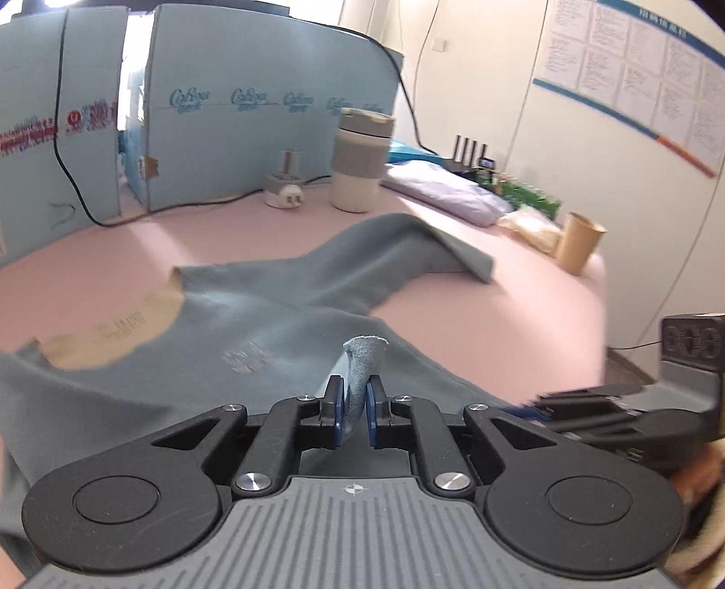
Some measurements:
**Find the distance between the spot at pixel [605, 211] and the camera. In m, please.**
1.385 m

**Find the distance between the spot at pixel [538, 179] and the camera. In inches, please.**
61.8 in

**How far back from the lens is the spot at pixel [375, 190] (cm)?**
48.5 cm

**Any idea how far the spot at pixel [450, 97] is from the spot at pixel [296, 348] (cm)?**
201.4 cm

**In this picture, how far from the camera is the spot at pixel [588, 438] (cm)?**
12.5 cm

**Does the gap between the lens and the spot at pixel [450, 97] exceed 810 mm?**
yes

